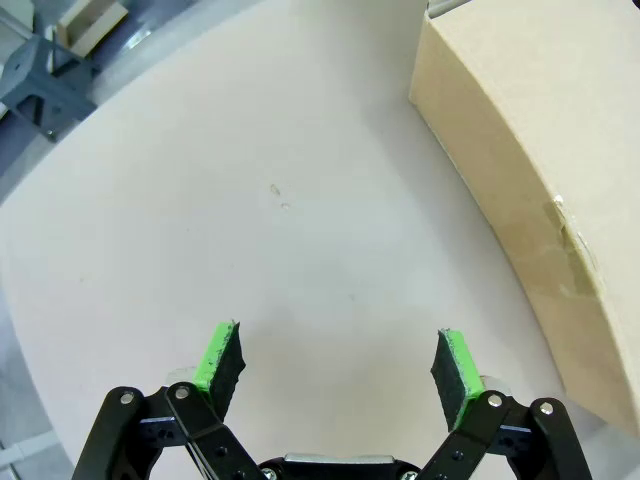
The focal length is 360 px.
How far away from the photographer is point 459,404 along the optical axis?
0.335ft

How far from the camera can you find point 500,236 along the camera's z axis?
21.9 centimetres

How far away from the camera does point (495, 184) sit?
183 millimetres

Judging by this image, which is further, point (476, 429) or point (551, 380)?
point (551, 380)

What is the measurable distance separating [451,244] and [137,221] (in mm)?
235

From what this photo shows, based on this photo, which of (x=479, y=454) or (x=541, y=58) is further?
(x=541, y=58)

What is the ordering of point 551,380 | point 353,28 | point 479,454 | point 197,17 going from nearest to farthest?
point 479,454
point 551,380
point 353,28
point 197,17

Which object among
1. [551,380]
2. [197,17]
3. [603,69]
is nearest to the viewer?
[603,69]

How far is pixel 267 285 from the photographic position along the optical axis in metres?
0.244

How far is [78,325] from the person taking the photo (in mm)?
263

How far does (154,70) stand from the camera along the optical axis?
0.910 feet

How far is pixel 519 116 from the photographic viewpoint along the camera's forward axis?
131 mm

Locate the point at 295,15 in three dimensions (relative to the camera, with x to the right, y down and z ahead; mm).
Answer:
(-21, -193, 264)

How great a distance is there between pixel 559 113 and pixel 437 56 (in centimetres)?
6.6

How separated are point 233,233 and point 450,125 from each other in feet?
0.528

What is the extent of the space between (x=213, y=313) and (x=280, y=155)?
122mm

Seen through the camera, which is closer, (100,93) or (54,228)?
(54,228)

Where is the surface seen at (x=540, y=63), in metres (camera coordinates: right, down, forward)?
(0.102, -0.084, 0.131)

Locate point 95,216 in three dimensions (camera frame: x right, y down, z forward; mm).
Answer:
(-193, -24, 270)

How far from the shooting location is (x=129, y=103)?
0.278 m

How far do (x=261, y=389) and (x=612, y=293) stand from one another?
0.219 meters

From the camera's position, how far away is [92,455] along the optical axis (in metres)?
0.066

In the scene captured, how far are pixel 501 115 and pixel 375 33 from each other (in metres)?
0.167
